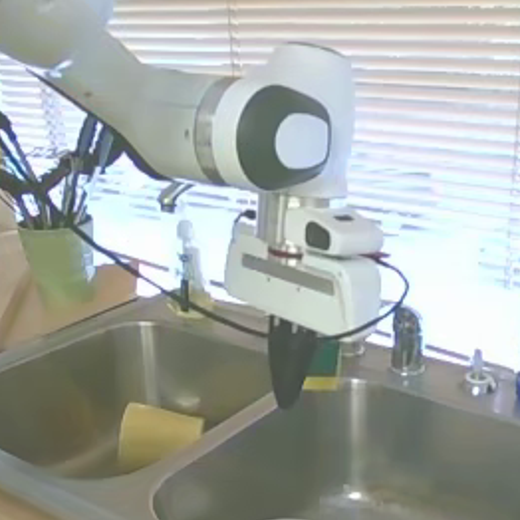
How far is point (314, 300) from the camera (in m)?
0.733
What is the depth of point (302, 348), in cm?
78.4
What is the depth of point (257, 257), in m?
0.791
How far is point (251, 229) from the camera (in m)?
0.804
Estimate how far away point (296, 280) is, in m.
0.750
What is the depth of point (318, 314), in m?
0.731
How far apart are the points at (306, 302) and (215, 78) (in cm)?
21.7
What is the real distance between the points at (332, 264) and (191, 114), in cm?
17.5
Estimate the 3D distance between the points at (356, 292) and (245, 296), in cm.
16.0
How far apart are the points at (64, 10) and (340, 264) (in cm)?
31.8
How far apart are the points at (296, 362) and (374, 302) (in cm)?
11.7
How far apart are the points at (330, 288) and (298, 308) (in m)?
0.048
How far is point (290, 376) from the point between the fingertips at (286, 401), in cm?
3.9
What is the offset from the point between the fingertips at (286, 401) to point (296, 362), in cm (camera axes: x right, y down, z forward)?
1.1, -4.2, -3.1
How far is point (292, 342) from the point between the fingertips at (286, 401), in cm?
7.5
